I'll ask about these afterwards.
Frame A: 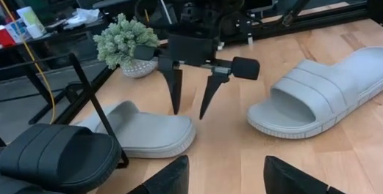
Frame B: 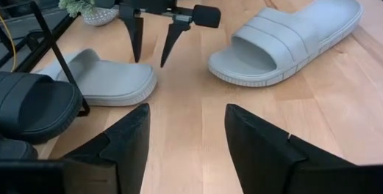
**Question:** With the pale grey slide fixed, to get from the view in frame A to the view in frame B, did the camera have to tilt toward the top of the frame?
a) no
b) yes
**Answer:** a

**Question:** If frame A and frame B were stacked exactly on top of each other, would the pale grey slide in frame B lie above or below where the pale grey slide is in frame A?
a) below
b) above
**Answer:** b

